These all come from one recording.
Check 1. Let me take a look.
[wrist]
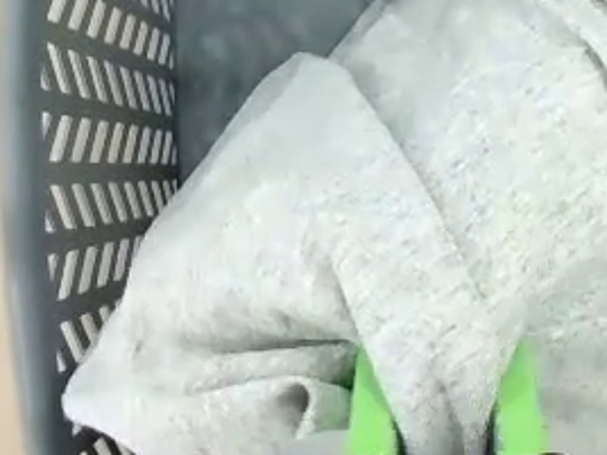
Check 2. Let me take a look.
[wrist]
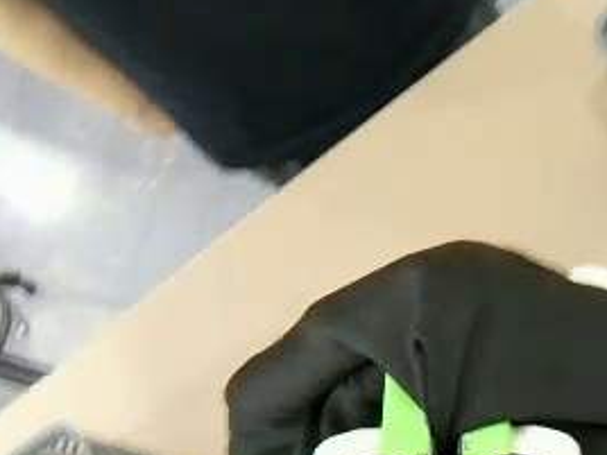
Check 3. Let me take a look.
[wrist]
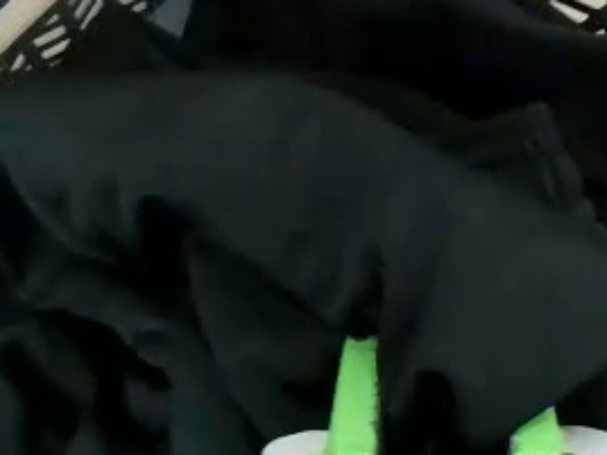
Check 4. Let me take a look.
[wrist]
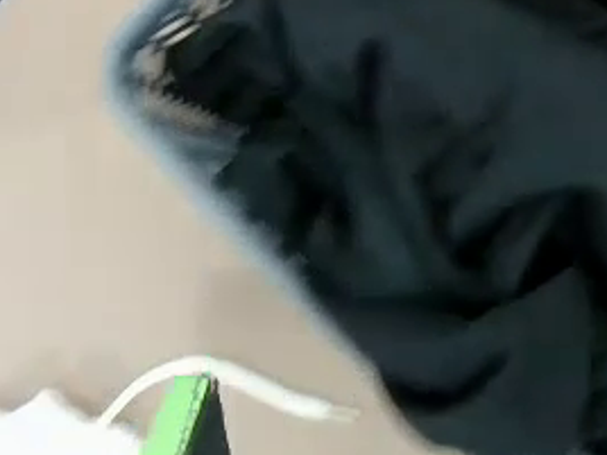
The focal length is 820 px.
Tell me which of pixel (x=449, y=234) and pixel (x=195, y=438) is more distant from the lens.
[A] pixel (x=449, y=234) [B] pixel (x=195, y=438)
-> [A]
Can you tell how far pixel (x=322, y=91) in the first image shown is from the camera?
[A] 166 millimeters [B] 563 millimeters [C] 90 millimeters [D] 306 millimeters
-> [A]
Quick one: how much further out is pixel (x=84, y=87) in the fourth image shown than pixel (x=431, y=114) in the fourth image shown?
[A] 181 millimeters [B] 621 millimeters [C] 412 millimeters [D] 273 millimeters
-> [A]
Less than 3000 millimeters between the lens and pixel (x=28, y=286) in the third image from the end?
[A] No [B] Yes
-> [B]
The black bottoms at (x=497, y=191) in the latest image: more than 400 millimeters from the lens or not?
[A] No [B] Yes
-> [A]
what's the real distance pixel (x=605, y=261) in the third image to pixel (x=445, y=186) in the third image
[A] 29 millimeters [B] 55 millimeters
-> [A]
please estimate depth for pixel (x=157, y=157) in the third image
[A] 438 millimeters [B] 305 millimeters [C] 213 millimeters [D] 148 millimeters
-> [D]
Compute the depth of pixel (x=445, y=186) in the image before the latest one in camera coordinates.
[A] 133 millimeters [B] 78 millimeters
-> [A]
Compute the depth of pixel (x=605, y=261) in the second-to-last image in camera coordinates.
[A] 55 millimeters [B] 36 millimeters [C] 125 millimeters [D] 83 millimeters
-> [C]
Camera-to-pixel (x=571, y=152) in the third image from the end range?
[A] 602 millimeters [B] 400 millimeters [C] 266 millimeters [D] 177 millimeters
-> [A]
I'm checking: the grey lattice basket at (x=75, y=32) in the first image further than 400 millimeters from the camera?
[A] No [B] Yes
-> [A]
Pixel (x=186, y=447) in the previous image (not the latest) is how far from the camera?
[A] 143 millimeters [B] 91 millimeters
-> [A]
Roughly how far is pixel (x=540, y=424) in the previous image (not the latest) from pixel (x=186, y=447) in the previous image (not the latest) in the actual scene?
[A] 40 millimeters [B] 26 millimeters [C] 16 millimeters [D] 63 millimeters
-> [D]
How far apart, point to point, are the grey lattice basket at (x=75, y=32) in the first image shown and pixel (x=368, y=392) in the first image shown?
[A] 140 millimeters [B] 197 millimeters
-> [A]
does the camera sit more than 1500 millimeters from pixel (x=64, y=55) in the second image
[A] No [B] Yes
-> [A]
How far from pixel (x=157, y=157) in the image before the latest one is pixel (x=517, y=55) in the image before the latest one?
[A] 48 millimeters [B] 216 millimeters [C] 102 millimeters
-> [C]
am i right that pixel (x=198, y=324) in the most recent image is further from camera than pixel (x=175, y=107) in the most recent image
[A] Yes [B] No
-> [A]
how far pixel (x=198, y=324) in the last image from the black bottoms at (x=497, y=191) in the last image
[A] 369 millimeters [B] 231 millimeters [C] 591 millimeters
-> [B]
